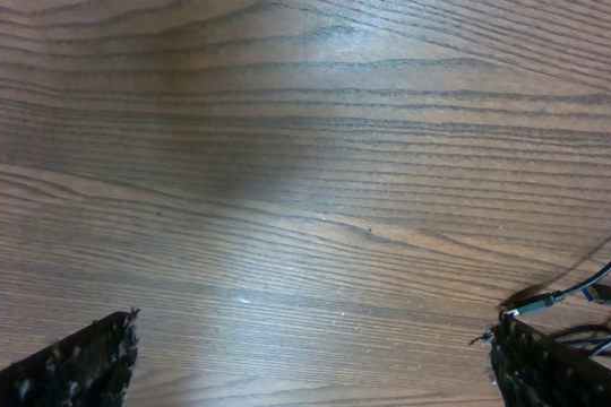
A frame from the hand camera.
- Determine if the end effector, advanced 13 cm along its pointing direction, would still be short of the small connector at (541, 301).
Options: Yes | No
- Yes
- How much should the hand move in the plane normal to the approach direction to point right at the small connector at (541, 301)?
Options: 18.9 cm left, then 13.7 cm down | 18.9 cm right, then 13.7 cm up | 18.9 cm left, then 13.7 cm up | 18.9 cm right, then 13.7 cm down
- 18.9 cm right, then 13.7 cm down
